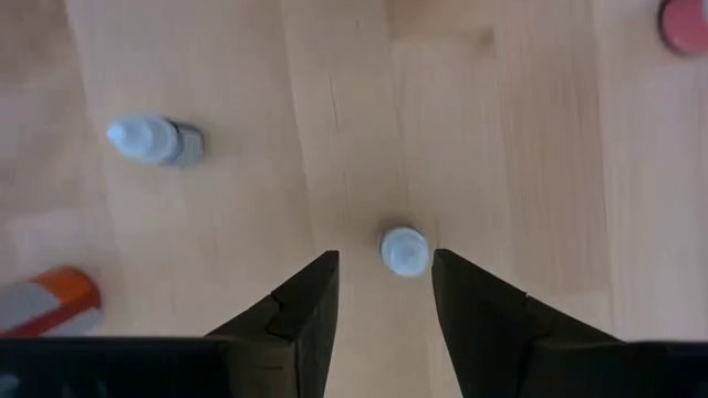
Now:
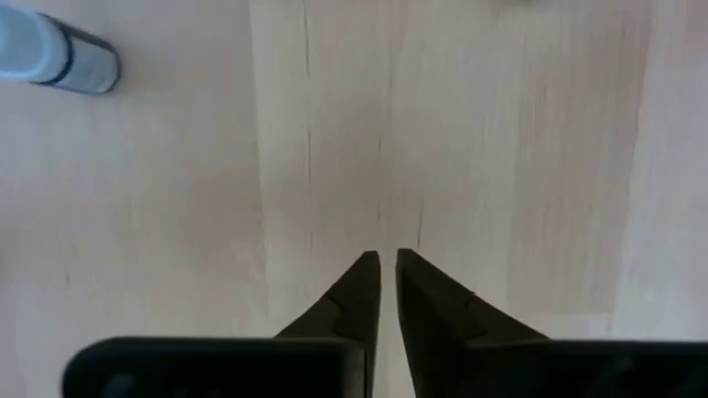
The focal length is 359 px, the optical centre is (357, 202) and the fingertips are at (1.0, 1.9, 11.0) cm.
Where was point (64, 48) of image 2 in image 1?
[177, 138]
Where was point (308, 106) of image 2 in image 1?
[340, 151]
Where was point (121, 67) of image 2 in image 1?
[205, 142]
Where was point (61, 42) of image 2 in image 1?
[175, 135]
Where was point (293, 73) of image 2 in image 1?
[327, 128]
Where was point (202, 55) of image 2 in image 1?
[262, 125]
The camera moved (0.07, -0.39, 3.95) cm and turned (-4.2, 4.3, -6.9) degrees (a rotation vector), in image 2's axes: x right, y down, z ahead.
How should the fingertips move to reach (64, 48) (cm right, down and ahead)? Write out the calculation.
Match in image 1: (177, 138)
Lens distortion: small
Corrected for the turn = (177, 138) rotated by (4.2, -4.3, 6.9) degrees = (150, 83)
Parallax in x = 150 − 64 = 86 px
Pixels from centre = 150 − 357 = -207 px
Depth = (focal length × move right − pixels from centre × move ahead) ÷ parallax = (359 × 0.07 − (-207) × 3.95) ÷ 86 = (25.13 − (-817.65)) ÷ 86 = 842.78 ÷ 86 = 9.8 cm
Right of the camera = (x − centre x) × depth ÷ focal length = (64 − 357) × 9.8 ÷ 359 = -8.0 cm
Down from the camera = (y − centre y) × depth ÷ focal length = (48 − 202) × 9.8 ÷ 359 = -4.2 cm
From the fingertips = (right, down, depth) − fingertips = (-8.0, -4.2, 9.8) − (1.0, 1.9, 11.0) = (-9.0, -6.1, -1.2) cm
Between the fingers? no
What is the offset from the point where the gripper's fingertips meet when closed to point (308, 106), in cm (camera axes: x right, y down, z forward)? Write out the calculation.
Match in image 1: (340, 151)
Lens distortion: small
Corrected for the turn = (340, 151) rotated by (4.2, -4.3, 6.9) degrees = (320, 120)
Parallax in y = 120 − 106 = 14 px
Pixels from centre = 120 − 202 = -82 px
Depth = (focal length × move down − pixels from centre × move ahead) ÷ parallax = (359 × (-0.39) − (-82) × 3.95) ÷ 14 = (-140.01 − (-323.9)) ÷ 14 = 183.89 ÷ 14 = 13.1 cm
Right of the camera = (x − centre x) × depth ÷ focal length = (308 − 357) × 13.1 ÷ 359 = -1.8 cm
Down from the camera = (y − centre y) × depth ÷ focal length = (106 − 202) × 13.1 ÷ 359 = -3.5 cm
From the fingertips = (right, down, depth) − fingertips = (-1.8, -3.5, 13.1) − (1.0, 1.9, 11.0) = (-2.8, -5.4, 2.1) cm
Between the fingers? no
